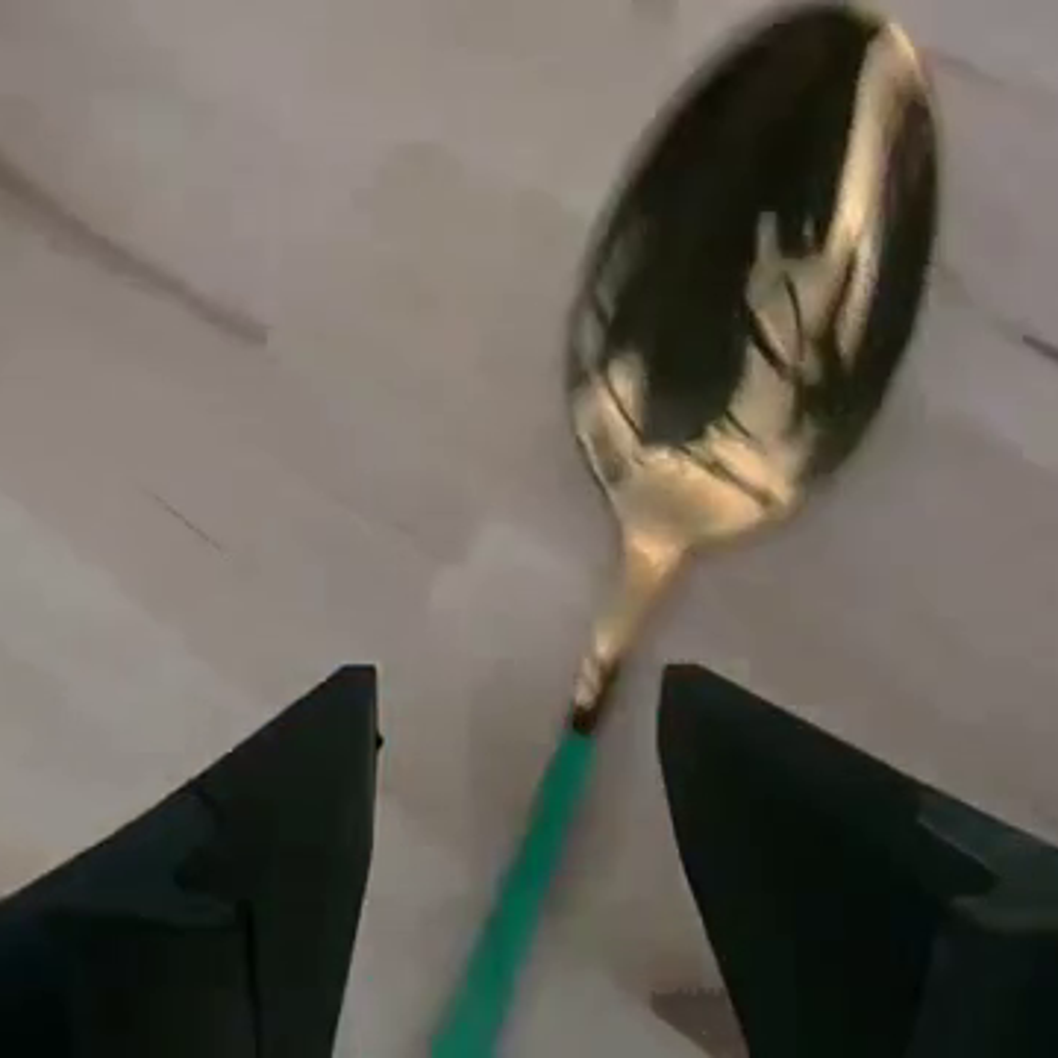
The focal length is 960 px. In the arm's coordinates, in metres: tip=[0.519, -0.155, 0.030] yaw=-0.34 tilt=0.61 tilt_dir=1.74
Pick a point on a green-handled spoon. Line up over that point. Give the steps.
Green-handled spoon: pixel (730, 324)
Where the gripper would land: (565, 699)
Offset right in the image ≈ 0.026 m
Offset up in the image ≈ 0.050 m
Image right, in the arm's axes = (cos(yaw), sin(yaw)) = (cos(-0.34), sin(-0.34)) = (0.943, -0.333)
Image up, in the arm's axes = (-sin(yaw), cos(yaw)) = (0.333, 0.943)
Move = offset right * image right + offset up * image up = 0.026 * (0.943, -0.333) + 0.050 * (0.333, 0.943) = (0.041, 0.038) m
Goal = tip + move = (0.519, -0.155) + (0.041, 0.038) = (0.560, -0.117) m
Distance to move = sqrt(0.041^2 + 0.038^2) = 0.056 m
Already lined up (within 0.02 m)? 0.056 >= 0.02, so no
